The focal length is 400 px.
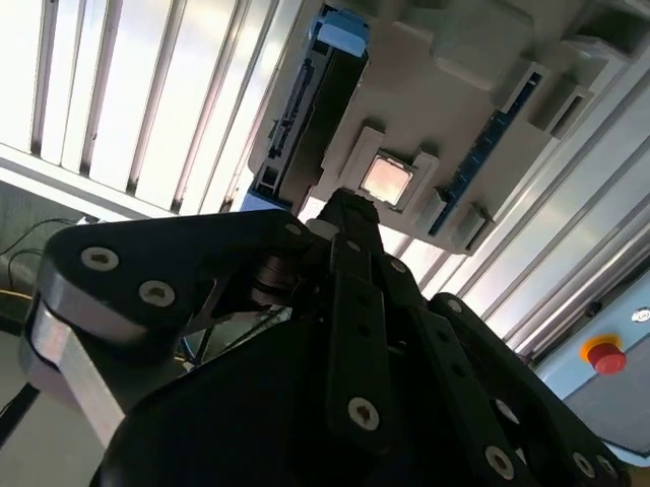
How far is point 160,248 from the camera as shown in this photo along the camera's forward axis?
0.273 feet

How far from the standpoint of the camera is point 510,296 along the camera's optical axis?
39.6cm

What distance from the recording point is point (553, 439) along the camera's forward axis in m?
0.09

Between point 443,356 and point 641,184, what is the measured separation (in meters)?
0.35

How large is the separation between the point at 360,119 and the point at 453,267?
6.71 inches

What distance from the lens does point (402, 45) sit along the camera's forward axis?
0.27m

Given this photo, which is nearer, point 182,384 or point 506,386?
point 182,384

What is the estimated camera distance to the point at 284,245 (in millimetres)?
105

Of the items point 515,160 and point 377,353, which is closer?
point 377,353

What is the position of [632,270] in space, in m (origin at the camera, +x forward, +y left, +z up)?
(0.368, -0.286, -0.027)

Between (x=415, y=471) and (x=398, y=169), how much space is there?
0.27 m

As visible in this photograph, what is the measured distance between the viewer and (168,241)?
86 millimetres

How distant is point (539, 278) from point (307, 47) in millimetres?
336

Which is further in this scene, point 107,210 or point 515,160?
point 107,210

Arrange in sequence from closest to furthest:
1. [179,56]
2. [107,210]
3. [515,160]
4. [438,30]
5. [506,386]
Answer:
[506,386]
[438,30]
[179,56]
[515,160]
[107,210]

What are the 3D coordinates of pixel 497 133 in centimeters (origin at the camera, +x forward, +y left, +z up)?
(28.3, -12.3, 7.7)

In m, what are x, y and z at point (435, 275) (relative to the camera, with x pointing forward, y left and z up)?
(0.386, -0.107, -0.032)

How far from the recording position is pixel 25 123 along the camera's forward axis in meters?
0.32

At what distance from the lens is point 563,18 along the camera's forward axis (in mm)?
261

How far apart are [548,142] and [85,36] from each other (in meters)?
0.36

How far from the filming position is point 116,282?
0.07 m

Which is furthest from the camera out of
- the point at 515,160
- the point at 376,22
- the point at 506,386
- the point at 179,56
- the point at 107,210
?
the point at 107,210

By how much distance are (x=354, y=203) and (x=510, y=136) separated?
21.0cm
